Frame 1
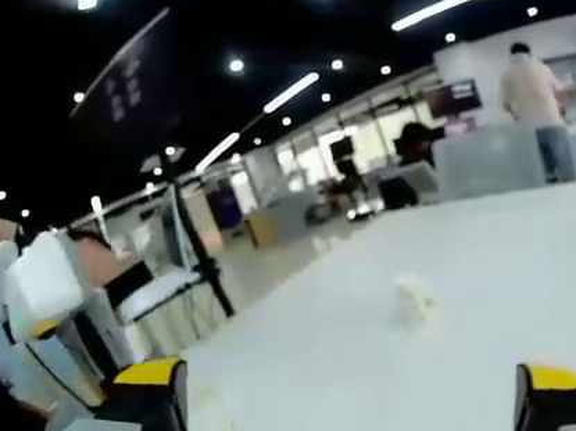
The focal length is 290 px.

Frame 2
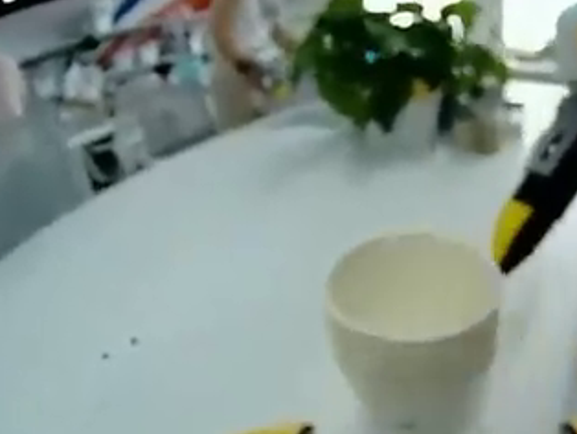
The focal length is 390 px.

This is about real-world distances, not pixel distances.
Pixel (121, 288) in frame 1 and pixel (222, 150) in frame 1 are 5.58 meters apart.
